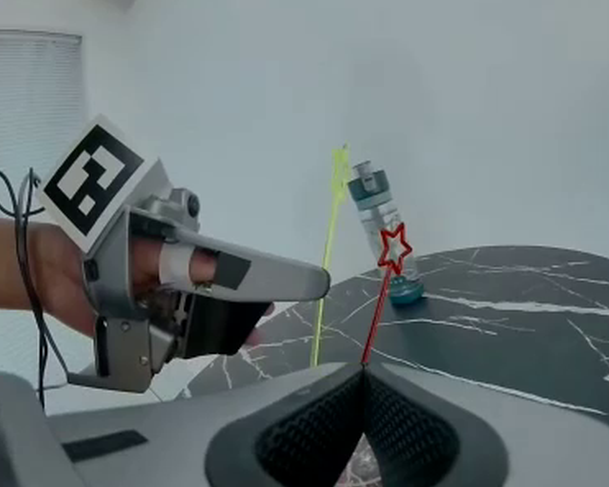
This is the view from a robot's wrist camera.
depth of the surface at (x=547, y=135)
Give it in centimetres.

About 41.7 centimeters.

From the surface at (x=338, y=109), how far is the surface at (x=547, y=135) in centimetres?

About 60.6 centimeters.

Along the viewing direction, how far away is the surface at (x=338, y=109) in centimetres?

About 69.0 centimeters.

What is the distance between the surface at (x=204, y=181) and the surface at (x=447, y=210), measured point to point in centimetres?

About 89.3 centimeters.

